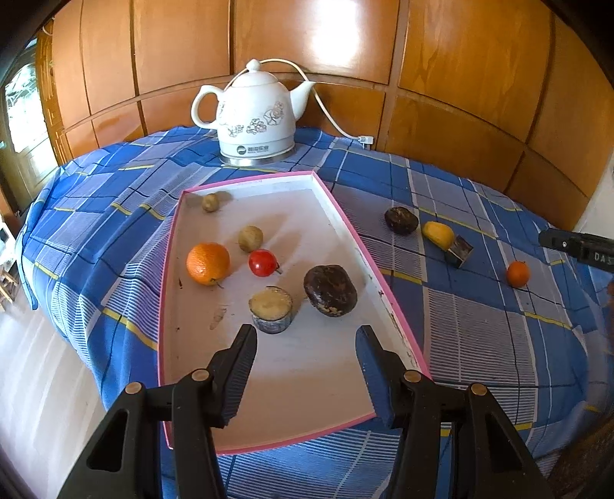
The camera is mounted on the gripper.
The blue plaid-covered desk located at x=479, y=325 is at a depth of 0.204 m.
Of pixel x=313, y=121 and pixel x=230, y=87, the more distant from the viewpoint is pixel x=313, y=121.
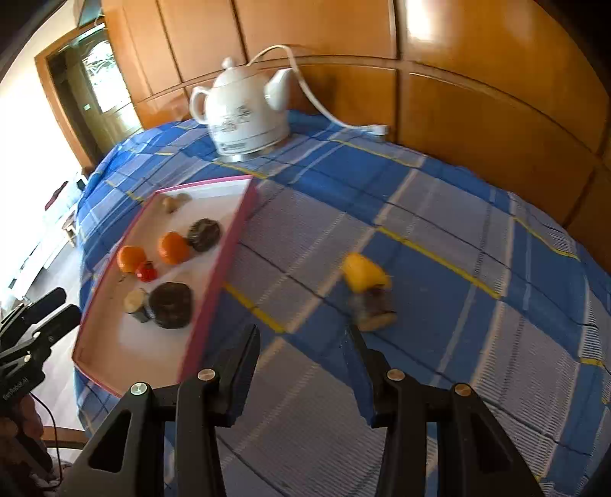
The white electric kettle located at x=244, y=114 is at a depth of 0.319 m.
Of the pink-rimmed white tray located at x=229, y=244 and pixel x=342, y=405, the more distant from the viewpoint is the pink-rimmed white tray located at x=229, y=244.
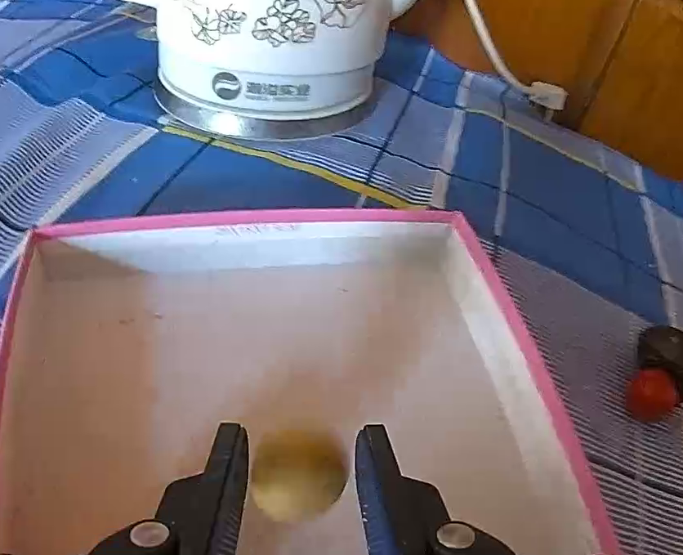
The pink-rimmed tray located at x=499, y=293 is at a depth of 0.199 m.
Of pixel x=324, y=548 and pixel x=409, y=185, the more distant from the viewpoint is pixel x=409, y=185.
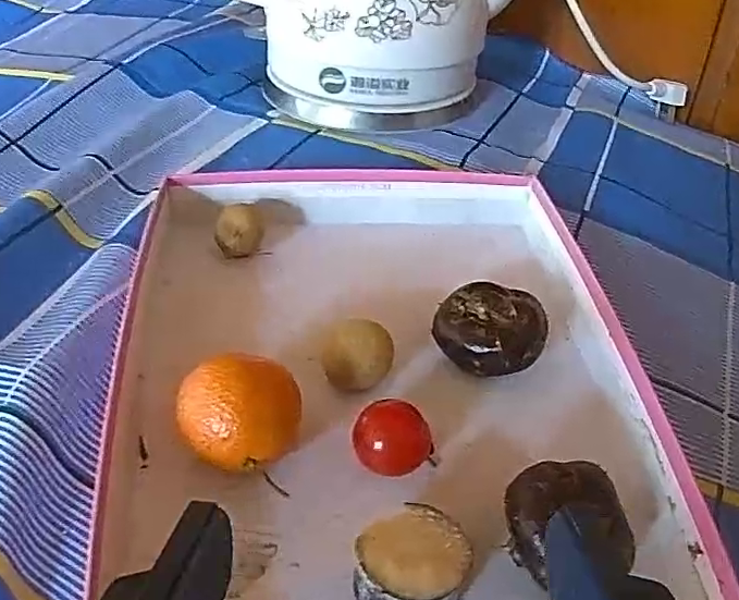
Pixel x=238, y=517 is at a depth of 0.210 m.
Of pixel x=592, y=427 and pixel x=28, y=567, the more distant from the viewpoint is pixel x=592, y=427.
